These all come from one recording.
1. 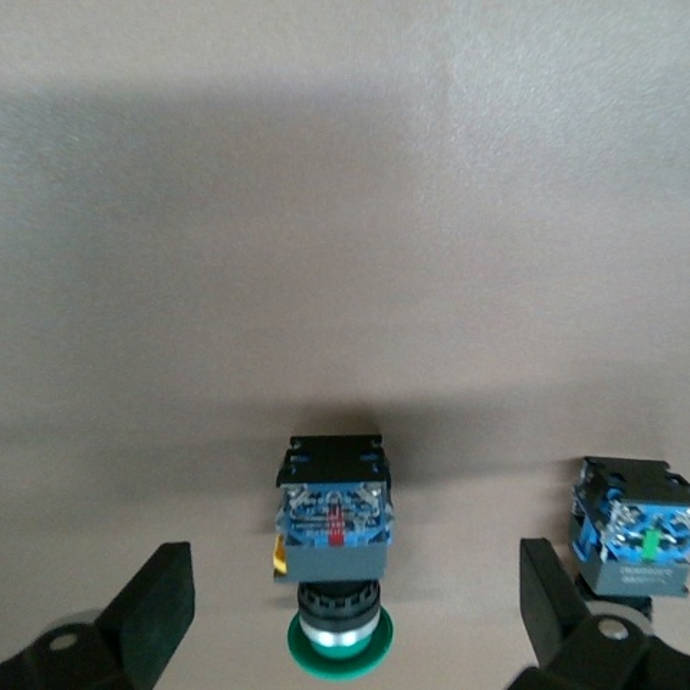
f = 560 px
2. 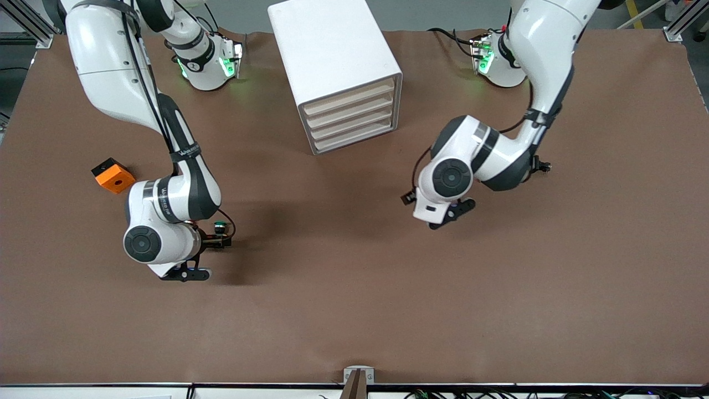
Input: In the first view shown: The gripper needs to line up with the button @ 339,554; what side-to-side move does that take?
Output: I'd say 0.6 cm left.
